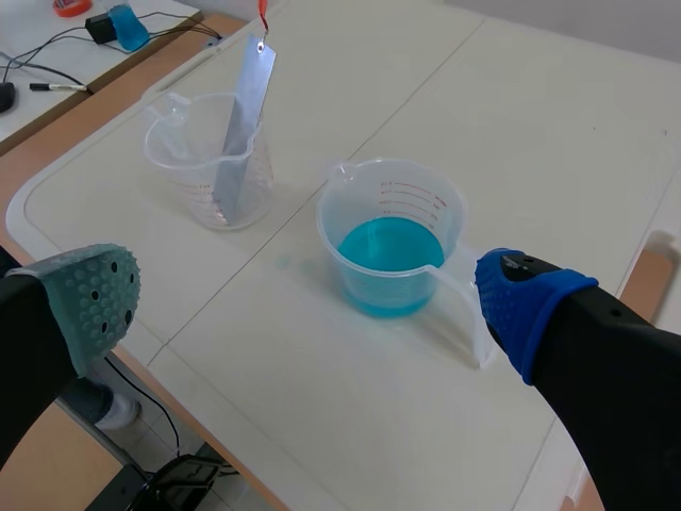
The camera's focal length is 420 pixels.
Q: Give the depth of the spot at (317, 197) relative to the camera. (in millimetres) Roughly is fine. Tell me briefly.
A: Estimated at 392 mm.
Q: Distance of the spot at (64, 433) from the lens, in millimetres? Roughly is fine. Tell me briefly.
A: It's 508 mm away.
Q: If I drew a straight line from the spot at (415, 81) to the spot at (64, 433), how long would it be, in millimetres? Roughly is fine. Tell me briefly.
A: They're about 600 mm apart.
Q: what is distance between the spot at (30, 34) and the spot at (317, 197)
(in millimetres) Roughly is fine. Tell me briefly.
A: Just about 1113 mm.
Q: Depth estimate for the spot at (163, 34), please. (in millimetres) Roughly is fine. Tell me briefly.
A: Roughly 976 mm from the viewpoint.
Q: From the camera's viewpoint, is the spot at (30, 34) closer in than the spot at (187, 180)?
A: Nope
